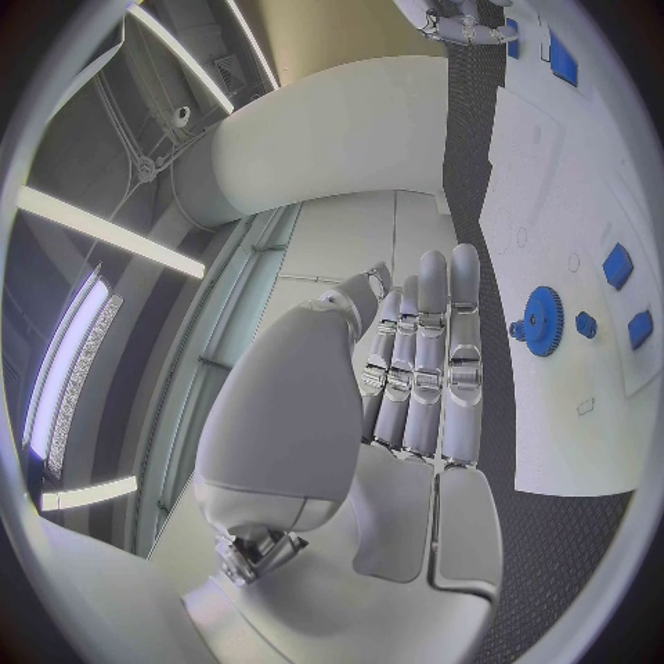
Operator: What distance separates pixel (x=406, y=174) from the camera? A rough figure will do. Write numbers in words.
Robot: One hundred three centimetres
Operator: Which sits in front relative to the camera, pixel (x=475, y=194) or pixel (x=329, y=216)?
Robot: Pixel (x=475, y=194)
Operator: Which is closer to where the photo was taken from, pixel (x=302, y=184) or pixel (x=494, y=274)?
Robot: Pixel (x=494, y=274)
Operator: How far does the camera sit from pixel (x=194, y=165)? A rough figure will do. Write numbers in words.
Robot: One hundred eight centimetres
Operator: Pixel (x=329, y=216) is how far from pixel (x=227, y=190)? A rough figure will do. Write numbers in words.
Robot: Ninety-two centimetres
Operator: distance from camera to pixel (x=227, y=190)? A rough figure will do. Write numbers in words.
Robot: One hundred twenty-eight centimetres
